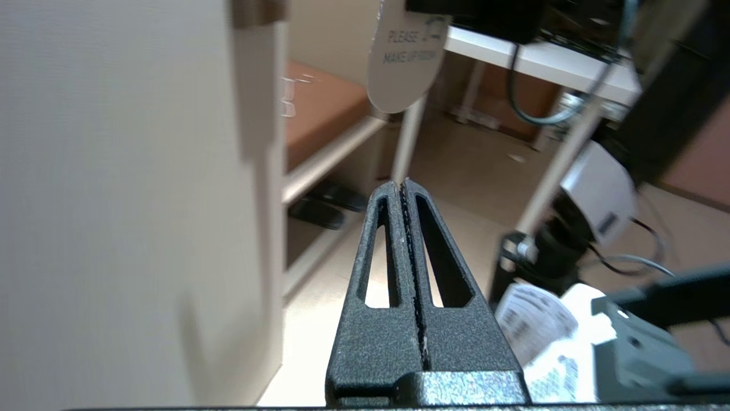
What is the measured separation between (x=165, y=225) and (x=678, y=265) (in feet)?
6.684

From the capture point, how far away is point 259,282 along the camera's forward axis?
0.690 m

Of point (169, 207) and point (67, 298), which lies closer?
point (67, 298)

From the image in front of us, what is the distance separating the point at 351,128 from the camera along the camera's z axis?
1.162 m

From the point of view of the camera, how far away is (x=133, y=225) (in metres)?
0.380

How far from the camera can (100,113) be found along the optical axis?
311 mm

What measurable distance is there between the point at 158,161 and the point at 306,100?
2.385 ft

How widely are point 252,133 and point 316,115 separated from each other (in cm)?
52.2

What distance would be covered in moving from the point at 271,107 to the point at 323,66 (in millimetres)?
752

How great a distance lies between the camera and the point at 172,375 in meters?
0.535

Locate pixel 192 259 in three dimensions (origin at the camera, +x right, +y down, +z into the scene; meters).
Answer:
(-0.229, 0.061, 0.487)

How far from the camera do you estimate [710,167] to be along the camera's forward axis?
2.025m

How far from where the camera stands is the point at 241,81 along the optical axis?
45.1 cm

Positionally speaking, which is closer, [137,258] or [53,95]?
[53,95]

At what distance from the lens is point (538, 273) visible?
0.579 m

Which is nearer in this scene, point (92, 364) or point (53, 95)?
point (53, 95)

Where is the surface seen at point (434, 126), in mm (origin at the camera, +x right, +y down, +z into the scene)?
(383, -491, 2122)

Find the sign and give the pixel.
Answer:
(408, 63)
